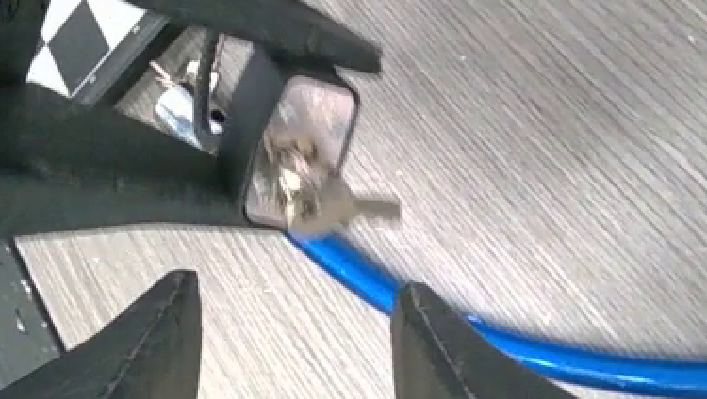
| camera-to-point (x=575, y=271) distance | 10.9 inches |
| point (x=694, y=298)-point (x=376, y=360) closer to camera | point (x=694, y=298) |
| distance point (x=506, y=287) to point (x=279, y=108) | 6.1 inches |
| Distance (point (x=694, y=298), point (x=575, y=271)) | 1.5 inches |
| point (x=476, y=313) rearward offset from point (x=279, y=108) | 5.3 inches |
| point (x=506, y=287) depth | 11.4 inches |
| viewer distance to point (x=170, y=108) | 14.4 inches |
